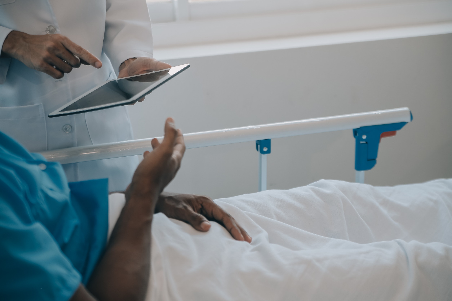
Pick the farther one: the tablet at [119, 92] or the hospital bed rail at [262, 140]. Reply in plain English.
The hospital bed rail is the farther one.

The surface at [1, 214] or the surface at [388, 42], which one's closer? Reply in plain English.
Going with the surface at [1, 214].

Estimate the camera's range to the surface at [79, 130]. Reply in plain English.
Estimated at 949 mm.

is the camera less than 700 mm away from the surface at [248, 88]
no

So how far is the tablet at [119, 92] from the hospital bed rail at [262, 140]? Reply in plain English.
I'd say 318 mm.

